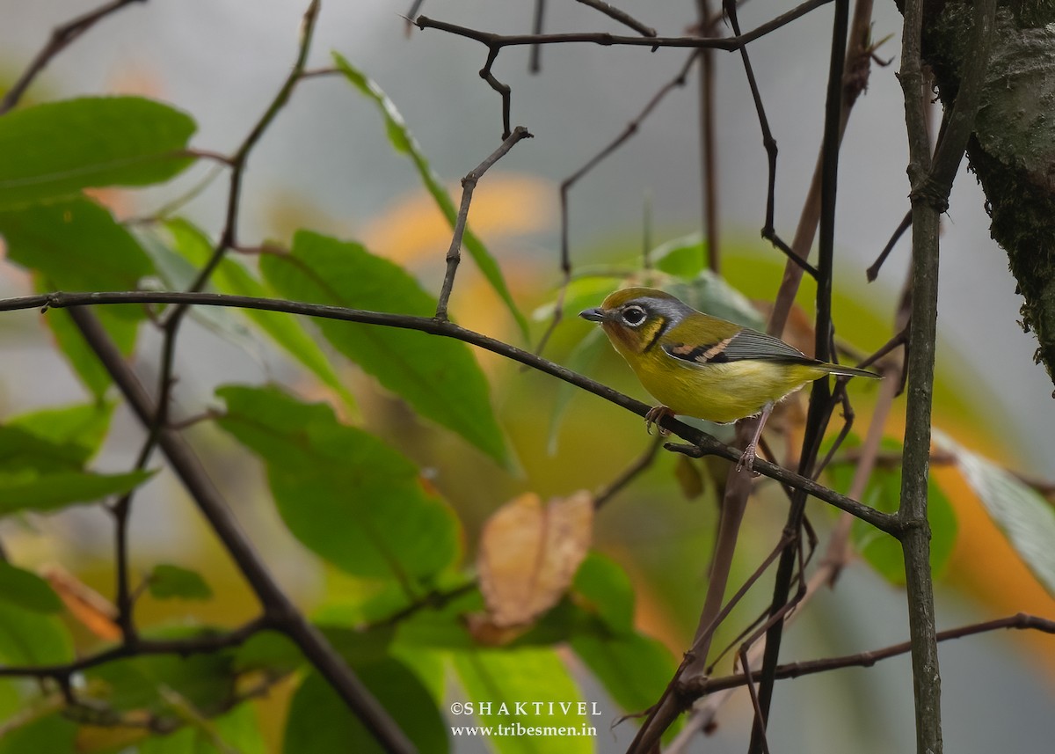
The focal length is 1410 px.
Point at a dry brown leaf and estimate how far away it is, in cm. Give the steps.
Location: (532, 555)
Opposite edges: (475, 633), (581, 490)
Size in pixels = sqrt((581 - 475)**2 + (633 - 490)**2) = 178 px
True size ~ 6.7 cm
Distance = focal length * true size / size in pixels = 1410 * 6.7 / 178 = 53.1 cm
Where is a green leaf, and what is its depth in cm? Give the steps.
Location: (431, 182)
Opposite edges: (336, 53), (527, 336)
Size in pixels = sqrt((527 - 336)**2 + (336 - 53)**2) = 341 px
True size ~ 11.8 cm
Distance = focal length * true size / size in pixels = 1410 * 11.8 / 341 = 48.8 cm
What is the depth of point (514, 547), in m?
0.527
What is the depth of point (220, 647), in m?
0.554
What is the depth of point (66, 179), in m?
0.490
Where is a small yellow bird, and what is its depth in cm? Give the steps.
Location: (703, 360)
Opposite edges: (579, 314), (876, 377)
Size in pixels = sqrt((876 - 579)**2 + (377 - 314)**2) = 304 px
True size ~ 11.8 cm
Distance = focal length * true size / size in pixels = 1410 * 11.8 / 304 = 54.7 cm
